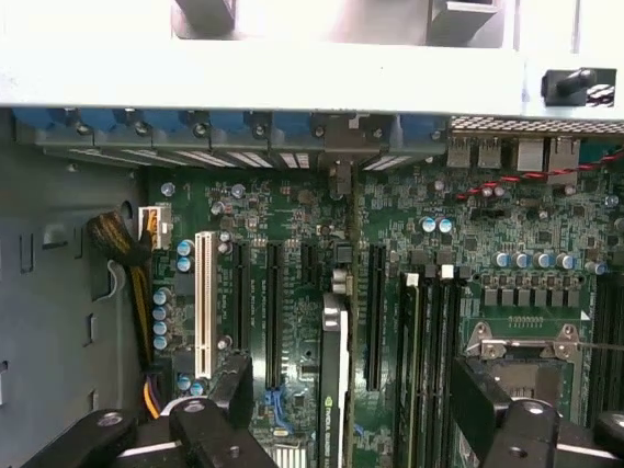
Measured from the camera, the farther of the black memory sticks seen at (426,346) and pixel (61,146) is the black memory sticks seen at (426,346).
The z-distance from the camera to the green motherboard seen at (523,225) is 26 cm.
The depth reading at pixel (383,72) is 11 cm.
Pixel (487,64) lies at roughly 11 cm from the camera.
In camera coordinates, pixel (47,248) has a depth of 17 cm.
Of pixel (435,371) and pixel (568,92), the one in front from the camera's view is pixel (568,92).
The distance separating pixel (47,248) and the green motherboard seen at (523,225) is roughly 25 cm.
